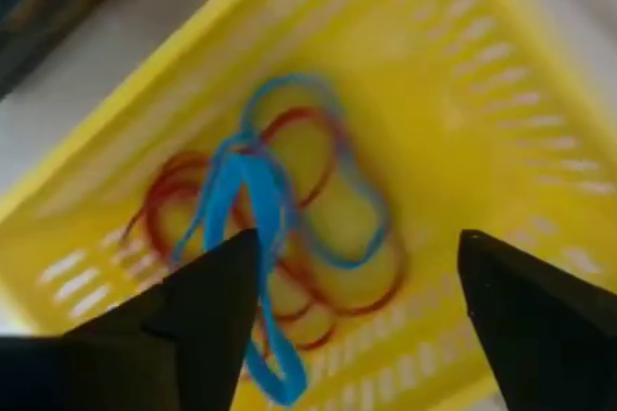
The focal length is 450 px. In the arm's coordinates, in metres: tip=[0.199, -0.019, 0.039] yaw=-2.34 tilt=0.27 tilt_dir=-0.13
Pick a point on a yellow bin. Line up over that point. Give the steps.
Yellow bin: pixel (374, 3)
Spot straight below the gripper: (371, 202)
Gap right in the picture ≈ 0.000 m
Gap up in the picture ≈ 0.066 m
Picture right, in the arm's axes = (cos(yaw), sin(yaw)) = (cos(-2.34), sin(-2.34)) = (-0.696, -0.718)
Picture up, in the arm's axes = (-sin(yaw), cos(yaw)) = (0.718, -0.696)
Move = gap right * picture right + gap up * picture up = 0.000 * (-0.696, -0.718) + 0.066 * (0.718, -0.696) = (0.047, -0.046) m
Goal = tip + move = (0.199, -0.019) + (0.047, -0.046) = (0.246, -0.065) m
Distance to move = sqrt(0.047^2 + (-0.046)^2) = 0.066 m
Already lined up (within 0.02 m)? 0.066 >= 0.02, so no
